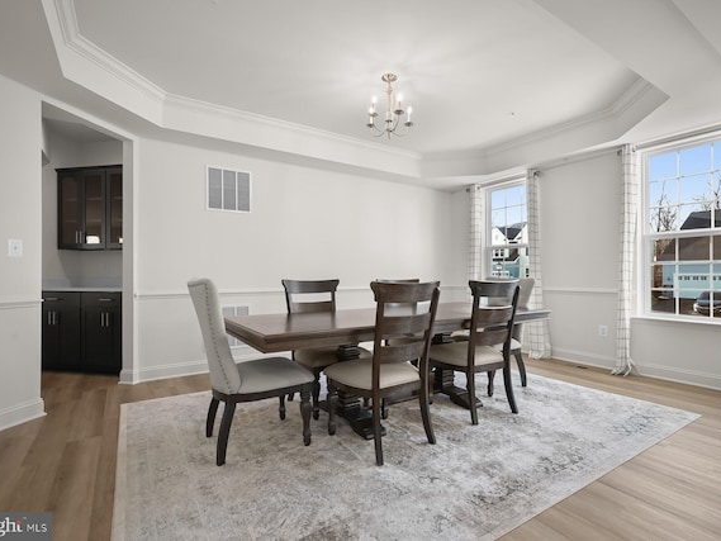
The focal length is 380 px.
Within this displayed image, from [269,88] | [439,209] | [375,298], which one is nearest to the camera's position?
[375,298]

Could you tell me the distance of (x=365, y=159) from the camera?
491 cm

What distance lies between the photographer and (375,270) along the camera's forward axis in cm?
540

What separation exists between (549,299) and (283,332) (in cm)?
395

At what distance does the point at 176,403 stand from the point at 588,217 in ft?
15.3

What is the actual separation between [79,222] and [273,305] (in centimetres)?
248

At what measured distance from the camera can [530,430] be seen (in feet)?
8.17

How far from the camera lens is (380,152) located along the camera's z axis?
5.05m

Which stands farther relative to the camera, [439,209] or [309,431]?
[439,209]

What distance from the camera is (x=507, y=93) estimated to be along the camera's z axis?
349 centimetres

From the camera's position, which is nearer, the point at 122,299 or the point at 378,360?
the point at 378,360

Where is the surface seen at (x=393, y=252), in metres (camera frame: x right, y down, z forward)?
(0.50, -0.26, 5.58)

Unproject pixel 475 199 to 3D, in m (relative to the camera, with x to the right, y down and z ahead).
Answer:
(1.76, -1.08, 5.69)

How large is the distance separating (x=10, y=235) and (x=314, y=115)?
2.77m

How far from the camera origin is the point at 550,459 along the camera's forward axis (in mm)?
2107

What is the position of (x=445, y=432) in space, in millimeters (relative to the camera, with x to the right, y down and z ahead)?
(562, 1070, 2467)

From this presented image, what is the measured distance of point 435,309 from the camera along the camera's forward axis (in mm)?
2216

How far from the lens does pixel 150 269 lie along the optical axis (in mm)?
3876

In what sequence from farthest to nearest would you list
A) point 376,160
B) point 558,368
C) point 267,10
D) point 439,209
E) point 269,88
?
point 439,209 > point 376,160 > point 558,368 > point 269,88 > point 267,10

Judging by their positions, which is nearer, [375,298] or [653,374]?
[375,298]

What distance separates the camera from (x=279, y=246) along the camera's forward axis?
461 cm

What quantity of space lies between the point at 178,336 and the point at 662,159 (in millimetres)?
5418

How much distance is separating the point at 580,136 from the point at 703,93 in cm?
130
